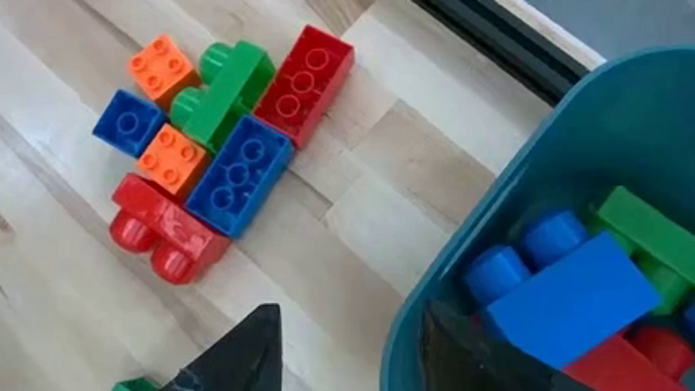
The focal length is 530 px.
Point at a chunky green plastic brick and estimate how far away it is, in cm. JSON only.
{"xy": [236, 70], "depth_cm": 29.6}
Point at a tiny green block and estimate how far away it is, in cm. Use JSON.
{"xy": [630, 217], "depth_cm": 25.5}
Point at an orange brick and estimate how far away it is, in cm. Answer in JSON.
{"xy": [163, 72], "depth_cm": 31.5}
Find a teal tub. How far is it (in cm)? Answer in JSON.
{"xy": [689, 124], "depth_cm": 21.2}
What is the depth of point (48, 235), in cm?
32.8
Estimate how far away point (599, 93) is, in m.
0.20
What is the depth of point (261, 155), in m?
0.30
